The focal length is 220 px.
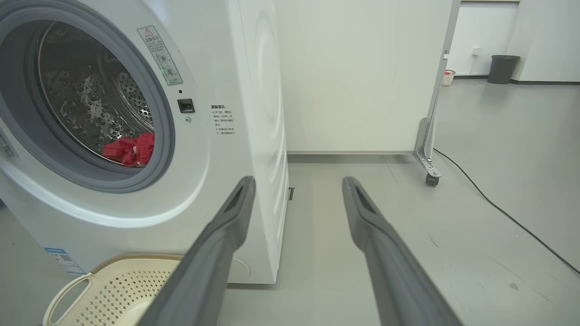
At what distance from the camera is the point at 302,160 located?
1138mm

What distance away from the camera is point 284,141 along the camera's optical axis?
2.510ft

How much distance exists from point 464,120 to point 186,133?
72.05 inches

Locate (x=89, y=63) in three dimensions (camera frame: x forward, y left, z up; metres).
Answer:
(0.592, 0.557, 0.328)

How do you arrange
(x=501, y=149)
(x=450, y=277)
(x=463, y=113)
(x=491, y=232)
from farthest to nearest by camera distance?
(x=463, y=113) → (x=501, y=149) → (x=491, y=232) → (x=450, y=277)

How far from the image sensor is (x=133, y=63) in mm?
299

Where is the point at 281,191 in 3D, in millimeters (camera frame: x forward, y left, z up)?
(667, 24, -33)

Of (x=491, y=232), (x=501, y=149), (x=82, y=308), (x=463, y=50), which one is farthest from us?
(x=463, y=50)

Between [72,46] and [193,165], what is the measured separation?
1.637ft

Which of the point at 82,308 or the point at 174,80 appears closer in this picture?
the point at 174,80

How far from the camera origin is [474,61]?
110.11 inches

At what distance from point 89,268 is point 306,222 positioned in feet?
1.983

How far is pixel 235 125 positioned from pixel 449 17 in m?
0.858

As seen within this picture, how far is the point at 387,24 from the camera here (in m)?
0.727

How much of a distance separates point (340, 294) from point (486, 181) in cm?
80.4

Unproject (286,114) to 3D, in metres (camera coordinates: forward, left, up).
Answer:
(0.924, 0.013, 0.276)

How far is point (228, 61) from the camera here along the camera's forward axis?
0.280 meters

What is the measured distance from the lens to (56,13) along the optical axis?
271 millimetres

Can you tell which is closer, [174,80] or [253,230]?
[174,80]

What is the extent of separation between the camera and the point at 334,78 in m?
0.831

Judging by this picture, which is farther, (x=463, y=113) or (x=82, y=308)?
(x=463, y=113)

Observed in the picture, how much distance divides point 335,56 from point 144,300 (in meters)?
0.943

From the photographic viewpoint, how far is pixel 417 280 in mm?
65
